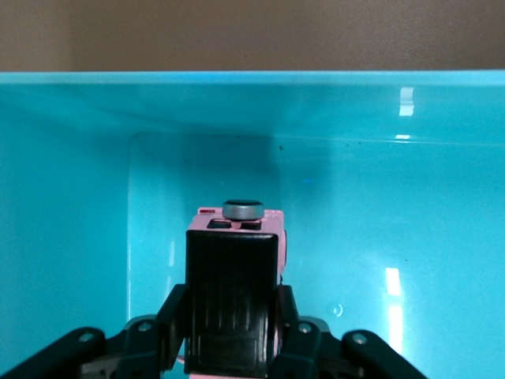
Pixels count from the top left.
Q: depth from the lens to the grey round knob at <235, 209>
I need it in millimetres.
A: 150 millimetres
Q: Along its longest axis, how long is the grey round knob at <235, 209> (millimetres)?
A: 20 millimetres
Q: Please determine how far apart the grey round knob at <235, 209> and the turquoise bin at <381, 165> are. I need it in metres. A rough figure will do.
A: 0.10 metres
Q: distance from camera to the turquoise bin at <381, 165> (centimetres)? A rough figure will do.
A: 19 centimetres
